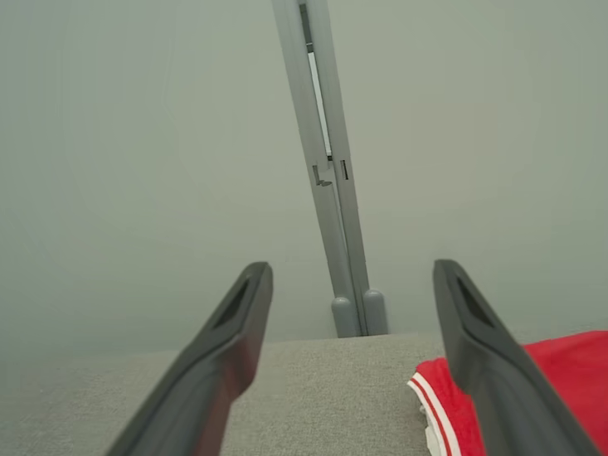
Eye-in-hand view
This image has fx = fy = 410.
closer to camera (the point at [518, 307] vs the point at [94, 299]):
The point at [518, 307]
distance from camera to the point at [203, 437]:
6.8 cm
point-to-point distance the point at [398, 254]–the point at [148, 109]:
40.3 cm
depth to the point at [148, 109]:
56.4 cm
